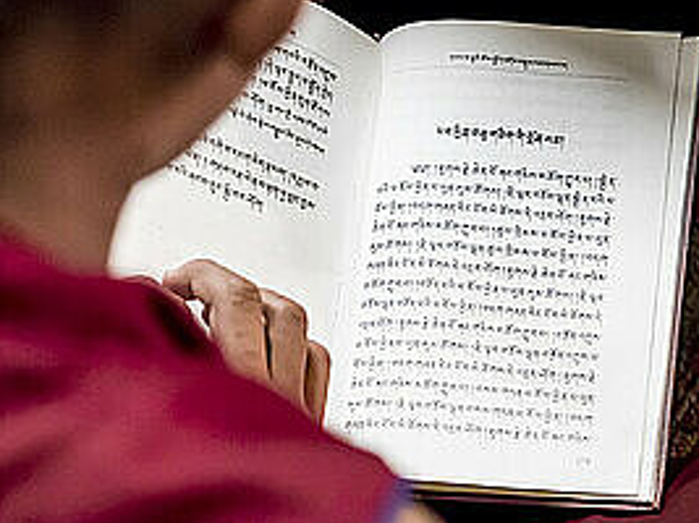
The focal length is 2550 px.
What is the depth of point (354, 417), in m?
1.18
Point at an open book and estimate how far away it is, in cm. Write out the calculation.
Position in the image: (459, 241)
Edges: (234, 105), (668, 367)
Apparent span = sqrt((668 - 234)^2 + (367 - 105)^2) = 507 px
Physical span ≈ 24.0 cm
Depth = focal length * physical span / apparent span = 2550 * 24.0 / 507 = 120.7 cm
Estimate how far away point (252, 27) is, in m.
0.87
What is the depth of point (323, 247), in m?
1.22
